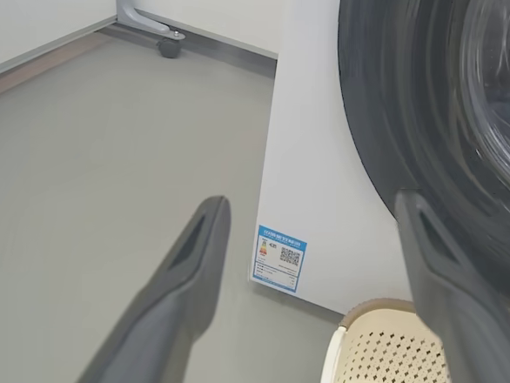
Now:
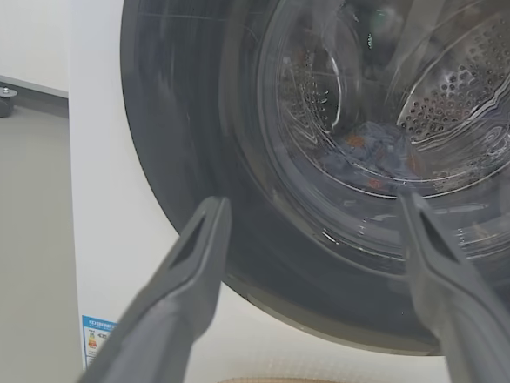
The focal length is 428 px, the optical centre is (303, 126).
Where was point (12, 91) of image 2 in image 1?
[181, 35]
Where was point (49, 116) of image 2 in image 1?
[209, 59]
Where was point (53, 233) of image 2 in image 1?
[218, 158]
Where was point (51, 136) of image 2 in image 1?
[213, 78]
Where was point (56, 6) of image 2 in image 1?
out of view
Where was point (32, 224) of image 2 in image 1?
[201, 148]
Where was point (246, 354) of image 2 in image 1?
[402, 280]
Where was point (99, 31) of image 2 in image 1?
out of view
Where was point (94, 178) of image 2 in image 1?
[293, 99]
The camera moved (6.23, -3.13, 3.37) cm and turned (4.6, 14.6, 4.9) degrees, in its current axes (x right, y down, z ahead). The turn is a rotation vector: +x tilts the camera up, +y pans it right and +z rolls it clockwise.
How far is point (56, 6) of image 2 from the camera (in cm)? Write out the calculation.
Match in image 1: out of view, so can't triangulate
Depth by eye ≈ 88.0 cm
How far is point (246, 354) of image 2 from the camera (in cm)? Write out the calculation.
Match in image 1: (402, 280)
Lens distortion: small
Corrected for the turn = (402, 280) rotated by (-4.6, -14.6, -4.9) degrees = (307, 310)
Parallax in x = 307 - 246 = 61 px
Pixels from centre = 307 - 303 = 4 px
Depth = (focal length · move right - pixels from centre · move ahead) / parallax = (428 · 6.23 - 4 · 3.37) / 61 = (2666.44 - 13.48) / 61 = 2652.96 / 61 = 43.5 cm
